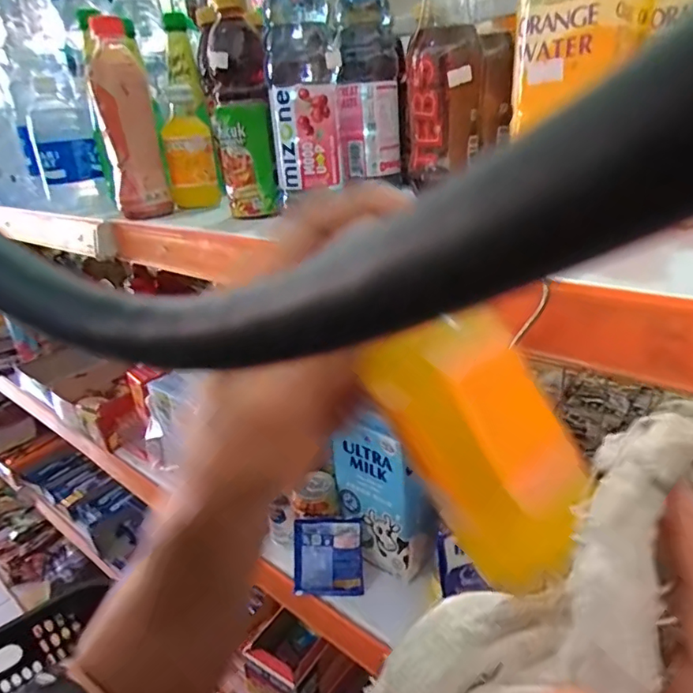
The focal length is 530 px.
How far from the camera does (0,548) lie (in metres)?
1.60

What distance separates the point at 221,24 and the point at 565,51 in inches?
11.96

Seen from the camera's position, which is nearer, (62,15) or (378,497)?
(378,497)

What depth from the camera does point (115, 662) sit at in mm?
280

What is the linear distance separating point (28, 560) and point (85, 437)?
3.038 ft

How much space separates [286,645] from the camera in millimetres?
831

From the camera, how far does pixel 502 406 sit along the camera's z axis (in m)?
0.16

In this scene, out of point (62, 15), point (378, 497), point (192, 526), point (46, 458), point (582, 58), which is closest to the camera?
point (192, 526)

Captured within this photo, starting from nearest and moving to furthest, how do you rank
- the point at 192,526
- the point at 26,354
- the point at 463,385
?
the point at 463,385, the point at 192,526, the point at 26,354

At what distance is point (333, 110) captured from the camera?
461mm

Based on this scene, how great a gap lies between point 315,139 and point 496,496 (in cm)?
37.5

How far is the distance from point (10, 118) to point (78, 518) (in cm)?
91.7

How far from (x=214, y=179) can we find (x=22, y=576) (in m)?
1.43

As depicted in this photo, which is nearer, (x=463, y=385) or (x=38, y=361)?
(x=463, y=385)

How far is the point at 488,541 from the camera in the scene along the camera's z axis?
0.569 ft

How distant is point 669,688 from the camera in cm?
13.8

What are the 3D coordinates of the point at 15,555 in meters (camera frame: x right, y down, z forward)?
(-0.998, 0.629, 1.599)

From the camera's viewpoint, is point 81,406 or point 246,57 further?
point 81,406

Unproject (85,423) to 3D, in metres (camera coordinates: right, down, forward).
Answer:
(-0.425, 0.125, 0.862)

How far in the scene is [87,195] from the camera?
0.69 m

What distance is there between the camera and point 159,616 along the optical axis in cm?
27.5

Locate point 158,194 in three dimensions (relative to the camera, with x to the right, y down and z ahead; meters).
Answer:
(-0.191, -0.154, 0.534)

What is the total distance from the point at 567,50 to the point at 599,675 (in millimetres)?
313
